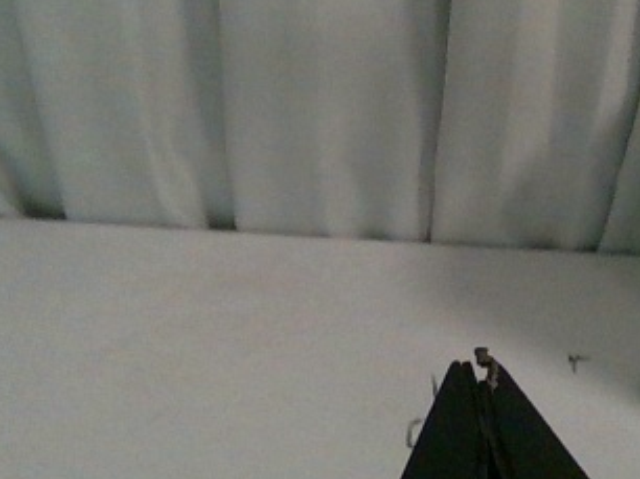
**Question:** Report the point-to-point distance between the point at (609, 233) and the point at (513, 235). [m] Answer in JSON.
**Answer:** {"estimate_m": 0.064}

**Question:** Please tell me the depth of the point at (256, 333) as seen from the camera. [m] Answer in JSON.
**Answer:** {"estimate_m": 0.499}

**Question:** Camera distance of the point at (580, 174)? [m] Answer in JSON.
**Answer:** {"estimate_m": 0.529}

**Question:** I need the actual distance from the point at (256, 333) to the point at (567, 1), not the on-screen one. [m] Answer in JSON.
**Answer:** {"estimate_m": 0.264}

